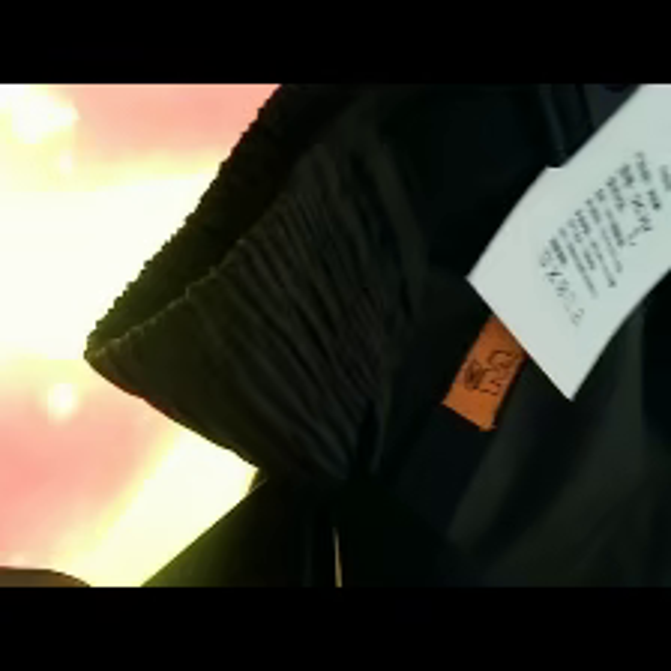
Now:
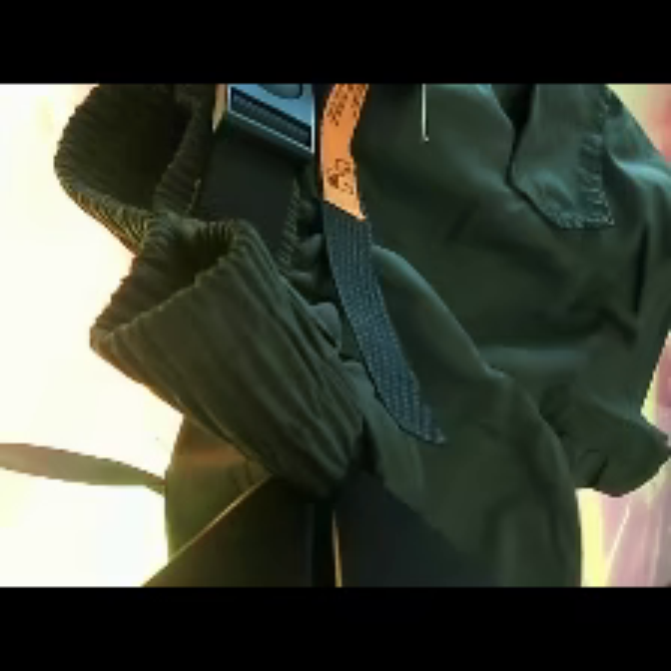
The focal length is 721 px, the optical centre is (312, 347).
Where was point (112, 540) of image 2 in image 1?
out of view
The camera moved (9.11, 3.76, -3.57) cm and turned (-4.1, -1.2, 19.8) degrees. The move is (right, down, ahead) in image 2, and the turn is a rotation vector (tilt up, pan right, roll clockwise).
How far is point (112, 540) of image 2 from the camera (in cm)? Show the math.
Same point in image 1: out of view, so can't triangulate
Depth by eye ≈ 27.1 cm
